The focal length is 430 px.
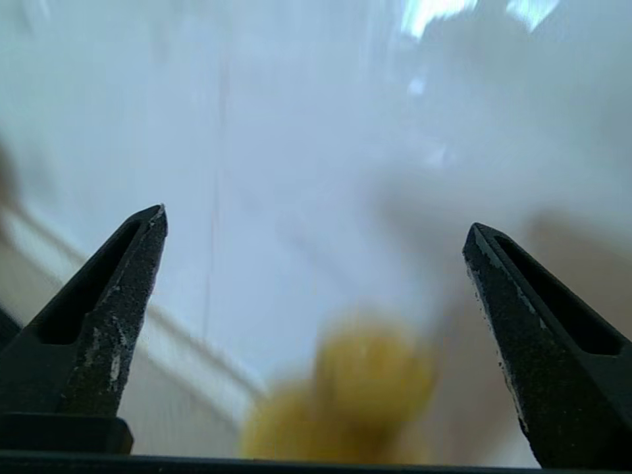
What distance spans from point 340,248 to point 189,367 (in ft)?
0.565

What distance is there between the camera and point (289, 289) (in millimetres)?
240

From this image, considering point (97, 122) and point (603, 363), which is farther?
point (97, 122)

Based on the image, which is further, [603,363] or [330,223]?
[330,223]

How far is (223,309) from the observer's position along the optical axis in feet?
0.915

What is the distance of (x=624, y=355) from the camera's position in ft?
0.266

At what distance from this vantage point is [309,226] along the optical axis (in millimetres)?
213

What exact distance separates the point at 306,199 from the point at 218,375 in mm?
167

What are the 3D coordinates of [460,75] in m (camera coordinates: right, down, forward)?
(0.048, -0.054, 0.150)

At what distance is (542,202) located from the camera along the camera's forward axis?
15.6 centimetres

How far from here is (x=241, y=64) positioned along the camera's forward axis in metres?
0.190

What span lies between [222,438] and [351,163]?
20.5 centimetres

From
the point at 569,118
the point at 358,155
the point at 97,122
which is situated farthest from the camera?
the point at 97,122

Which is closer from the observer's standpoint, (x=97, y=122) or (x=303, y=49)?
(x=303, y=49)

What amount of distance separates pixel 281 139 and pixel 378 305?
9.2 cm

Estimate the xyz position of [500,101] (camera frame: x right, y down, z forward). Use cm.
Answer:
(6.0, -4.5, 14.7)

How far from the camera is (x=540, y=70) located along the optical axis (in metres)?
0.138

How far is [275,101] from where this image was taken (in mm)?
190

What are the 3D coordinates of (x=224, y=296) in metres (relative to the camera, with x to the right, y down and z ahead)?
(-0.059, 0.038, 0.274)

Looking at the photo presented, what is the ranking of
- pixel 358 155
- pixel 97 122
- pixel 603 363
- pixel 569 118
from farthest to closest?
pixel 97 122, pixel 358 155, pixel 569 118, pixel 603 363

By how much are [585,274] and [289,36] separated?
0.142 meters

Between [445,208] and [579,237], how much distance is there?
0.148 ft

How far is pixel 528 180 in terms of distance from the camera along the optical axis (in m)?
0.155
